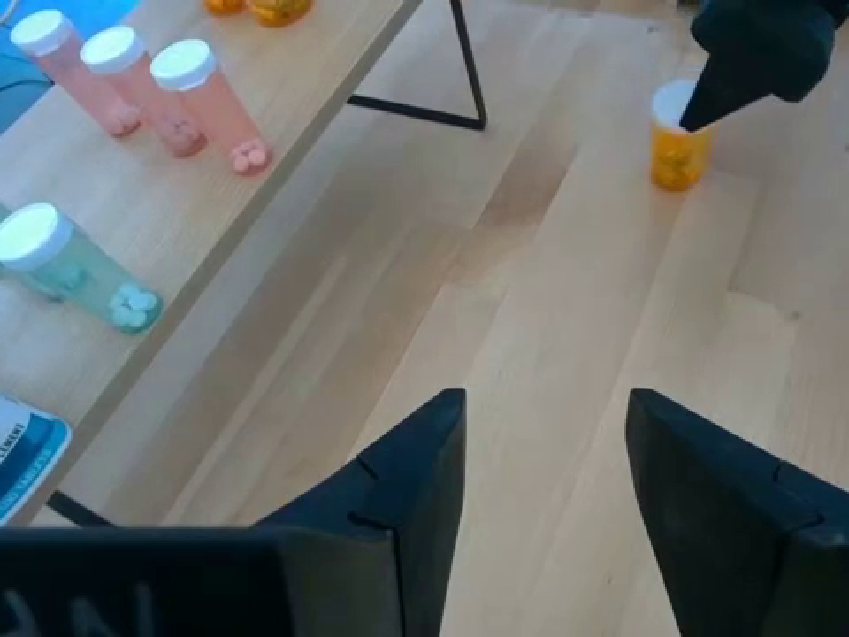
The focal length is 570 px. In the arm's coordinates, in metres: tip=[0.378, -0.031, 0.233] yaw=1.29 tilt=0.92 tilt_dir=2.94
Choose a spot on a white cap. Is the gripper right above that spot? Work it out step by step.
White cap: at (30, 239)
Where the gripper would land: (563, 593)
Offset right in the picture ≈ -0.183 m
Offset up in the picture ≈ 0.094 m
Picture right, in the arm's axes = (cos(yaw), sin(yaw)) = (cos(1.29), sin(1.29)) = (0.277, 0.961)
Picture up, in the arm's axes = (-sin(yaw), cos(yaw)) = (-0.961, 0.277)
Move = offset right * picture right + offset up * picture up = -0.183 * (0.277, 0.961) + 0.094 * (-0.961, 0.277) = (-0.141, -0.150) m
New position = tip + move = (0.378, -0.031) + (-0.141, -0.150) = (0.237, -0.181) m
Distance to move = sqrt((-0.141)^2 + (-0.150)^2) = 0.206 m
Lined up (within 0.02 m)? 0.206 >= 0.02, so no
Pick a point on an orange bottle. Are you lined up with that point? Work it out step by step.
Orange bottle: at (683, 149)
Where the gripper would land: (563, 593)
Offset right in the picture ≈ 0.100 m
Offset up in the picture ≈ 0.264 m
Picture right, in the arm's axes = (cos(yaw), sin(yaw)) = (cos(1.29), sin(1.29)) = (0.277, 0.961)
Picture up, in the arm's axes = (-sin(yaw), cos(yaw)) = (-0.961, 0.277)
Move = offset right * picture right + offset up * picture up = 0.100 * (0.277, 0.961) + 0.264 * (-0.961, 0.277) = (-0.226, 0.169) m
New position = tip + move = (0.378, -0.031) + (-0.226, 0.169) = (0.152, 0.138) m
Distance to move = sqrt((-0.226)^2 + 0.169^2) = 0.282 m
Lined up (within 0.02 m)? 0.282 >= 0.02, so no
